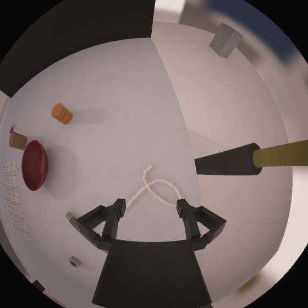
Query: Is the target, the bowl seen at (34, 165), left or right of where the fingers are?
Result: Left.
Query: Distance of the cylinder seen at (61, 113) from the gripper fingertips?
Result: Approximately 23.7 cm.
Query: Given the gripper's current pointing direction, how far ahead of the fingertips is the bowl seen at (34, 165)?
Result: Approximately 4.5 cm.
